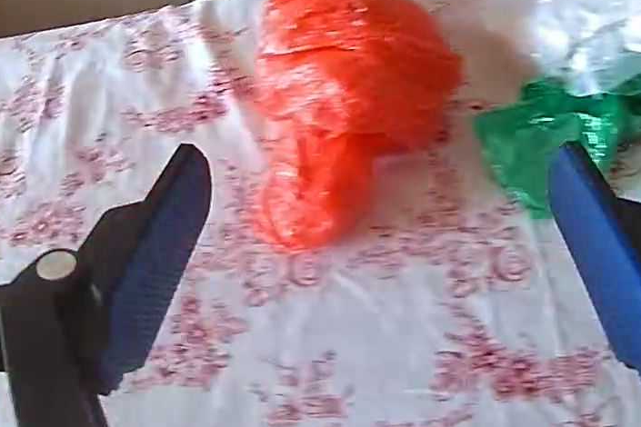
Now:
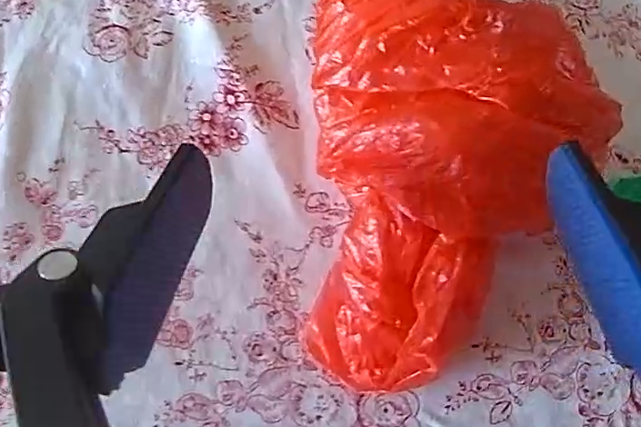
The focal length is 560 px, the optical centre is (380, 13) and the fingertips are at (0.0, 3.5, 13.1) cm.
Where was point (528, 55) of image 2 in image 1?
[385, 26]
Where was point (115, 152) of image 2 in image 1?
[141, 126]
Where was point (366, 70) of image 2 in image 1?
[285, 44]
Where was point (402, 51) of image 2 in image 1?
[308, 31]
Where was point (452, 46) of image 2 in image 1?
[338, 26]
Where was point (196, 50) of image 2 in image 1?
[195, 60]
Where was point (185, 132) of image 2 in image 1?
[188, 110]
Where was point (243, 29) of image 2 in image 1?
[227, 45]
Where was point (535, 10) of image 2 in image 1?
out of view
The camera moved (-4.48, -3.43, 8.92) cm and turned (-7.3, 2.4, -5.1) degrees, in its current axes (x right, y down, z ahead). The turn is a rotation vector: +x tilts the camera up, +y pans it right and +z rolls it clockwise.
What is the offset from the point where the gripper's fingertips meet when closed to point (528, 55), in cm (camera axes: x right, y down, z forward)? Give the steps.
Match in image 1: (385, 26)
Lens distortion: small
Without the rotation = (385, 26) rotated by (7.3, -2.4, 5.1) degrees = (364, -46)
Shift in x = 364 - 528 = -164 px
Pixels from centre = 364 - 380 = -16 px
Depth = (focal length * move right - pixels from centre * move ahead) / shift = (560 * (-4.48) - (-16) * 8.92) / (-164) = (-2508.8 - (-142.72)) / (-164) = -2366.08 / (-164) = 14.4 cm
Right of the camera = (x - centre x) * depth / focal length = (528 - 380) * 14.4 / 560 = 3.8 cm
Down from the camera = (y - centre y) * depth / focal length = (55 - 13) * 14.4 / 560 = 1.1 cm
From the fingertips = (right, down, depth) - fingertips = (3.8, 1.1, 14.4) - (0.0, 3.5, 13.1) = (3.8, -2.4, 1.3) cm
If I closed now, would that point be between the fingertips? no
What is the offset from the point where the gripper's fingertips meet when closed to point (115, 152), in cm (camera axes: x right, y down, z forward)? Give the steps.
Match in image 1: (141, 126)
Lens distortion: large, but it has little effect on this depth
Without the rotation = (141, 126) rotated by (7.3, -2.4, 5.1) degrees = (111, 32)
Shift in y = 32 - 152 = -120 px
Pixels from centre = 32 - 13 = 19 px
Depth = (focal length * move down - pixels from centre * move ahead) / shift = (560 * (-3.43) - 19 * 8.92) / (-120) = (-1920.8 - 169.48) / (-120) = -2090.28 / (-120) = 17.4 cm
Right of the camera ~ -9.2 cm
Down from the camera ~ 4.8 cm
From the fingertips = (right, down, depth) - fingertips = (-9.2, 4.8, 17.4) - (0.0, 3.5, 13.1) = (-9.2, 1.3, 4.3) cm
If I closed now, would that point be between the fingertips? no
